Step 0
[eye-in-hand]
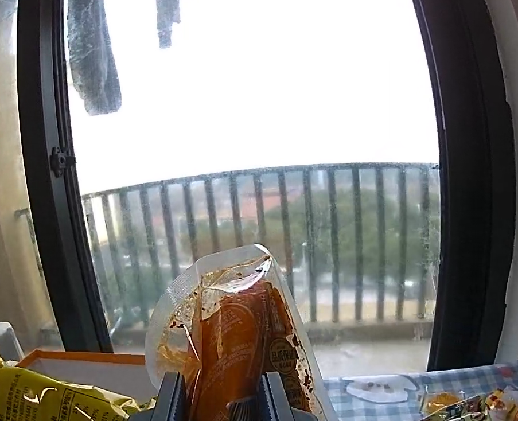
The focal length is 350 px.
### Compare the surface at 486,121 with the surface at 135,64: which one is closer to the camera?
the surface at 486,121

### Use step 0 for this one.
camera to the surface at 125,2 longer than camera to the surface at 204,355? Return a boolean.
true

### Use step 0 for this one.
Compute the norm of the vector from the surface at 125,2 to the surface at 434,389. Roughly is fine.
86 cm

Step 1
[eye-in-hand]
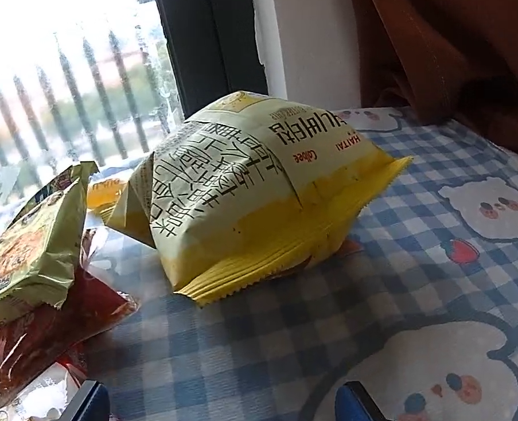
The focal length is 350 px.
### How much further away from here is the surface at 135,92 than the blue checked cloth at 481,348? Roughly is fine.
163 cm

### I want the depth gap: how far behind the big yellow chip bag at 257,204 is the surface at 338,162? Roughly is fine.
3 cm

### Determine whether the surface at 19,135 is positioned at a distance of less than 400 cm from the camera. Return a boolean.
true

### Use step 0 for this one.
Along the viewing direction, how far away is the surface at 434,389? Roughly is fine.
38 cm

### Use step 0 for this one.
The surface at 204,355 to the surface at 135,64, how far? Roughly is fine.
65 cm

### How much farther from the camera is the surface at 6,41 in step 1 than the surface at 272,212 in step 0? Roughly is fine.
72 cm

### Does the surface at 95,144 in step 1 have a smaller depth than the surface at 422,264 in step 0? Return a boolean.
false

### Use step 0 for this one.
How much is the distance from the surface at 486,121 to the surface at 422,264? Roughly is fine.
29 cm

